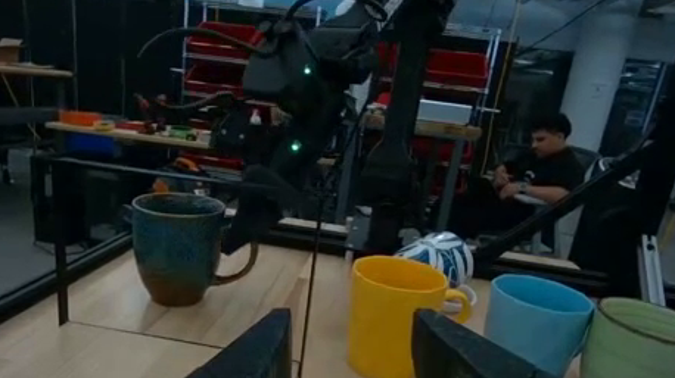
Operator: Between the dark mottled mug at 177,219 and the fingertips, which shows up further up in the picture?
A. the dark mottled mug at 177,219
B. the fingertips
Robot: A
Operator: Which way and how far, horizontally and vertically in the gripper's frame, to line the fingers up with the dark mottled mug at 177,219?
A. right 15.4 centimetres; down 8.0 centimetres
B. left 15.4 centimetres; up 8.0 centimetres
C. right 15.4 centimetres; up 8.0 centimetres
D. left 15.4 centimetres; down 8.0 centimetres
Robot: D
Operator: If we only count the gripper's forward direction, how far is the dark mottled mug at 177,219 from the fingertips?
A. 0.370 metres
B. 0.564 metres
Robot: A
